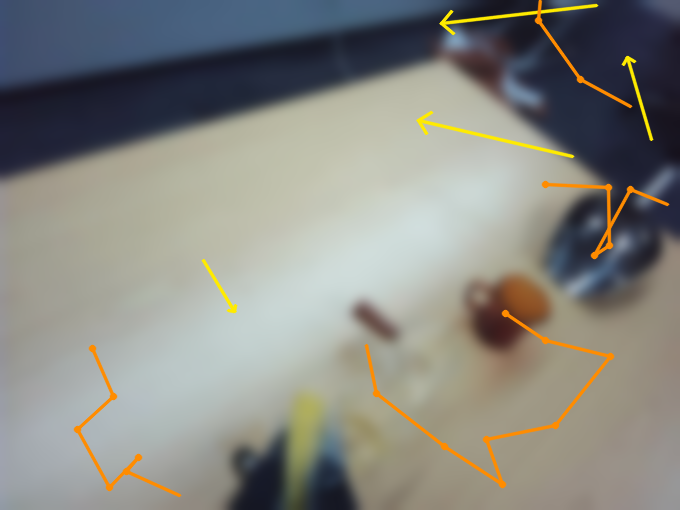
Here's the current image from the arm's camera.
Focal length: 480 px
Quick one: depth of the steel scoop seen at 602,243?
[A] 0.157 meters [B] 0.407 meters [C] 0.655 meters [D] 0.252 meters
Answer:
C
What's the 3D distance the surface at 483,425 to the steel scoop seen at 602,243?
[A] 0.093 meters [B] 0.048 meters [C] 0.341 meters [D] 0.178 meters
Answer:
C
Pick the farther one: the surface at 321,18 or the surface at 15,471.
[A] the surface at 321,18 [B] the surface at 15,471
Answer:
A
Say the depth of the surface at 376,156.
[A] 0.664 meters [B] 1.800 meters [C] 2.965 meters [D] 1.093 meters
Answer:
A
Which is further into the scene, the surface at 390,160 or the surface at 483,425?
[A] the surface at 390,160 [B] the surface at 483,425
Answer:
A
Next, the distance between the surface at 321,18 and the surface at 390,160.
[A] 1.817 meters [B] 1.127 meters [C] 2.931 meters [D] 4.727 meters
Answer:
A
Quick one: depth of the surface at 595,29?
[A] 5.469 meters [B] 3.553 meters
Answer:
B
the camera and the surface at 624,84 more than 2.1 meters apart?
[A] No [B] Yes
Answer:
B
